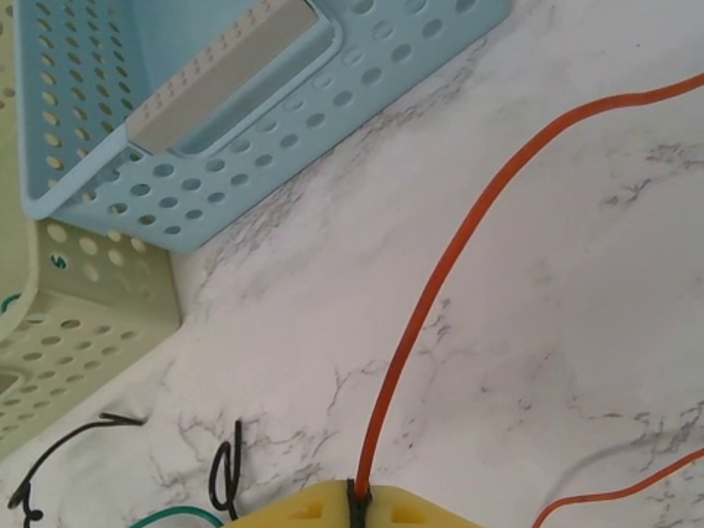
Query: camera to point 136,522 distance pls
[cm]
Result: 26.1 cm
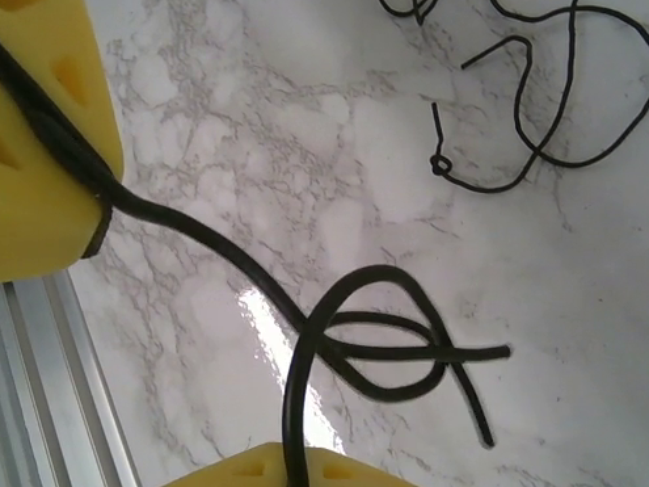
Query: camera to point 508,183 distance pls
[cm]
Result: 19.7 cm
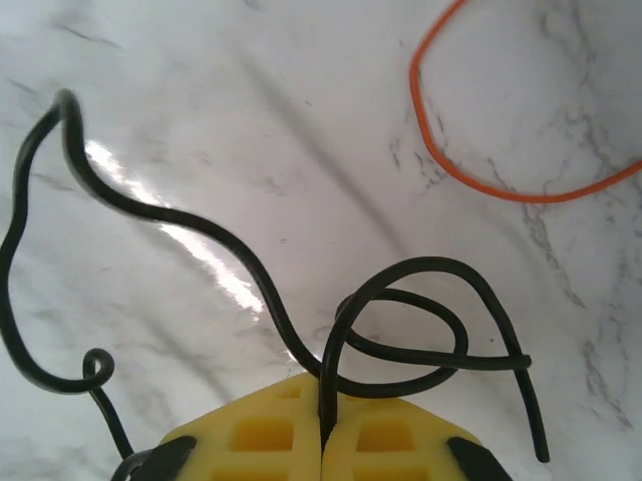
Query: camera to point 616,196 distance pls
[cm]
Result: 9.6 cm
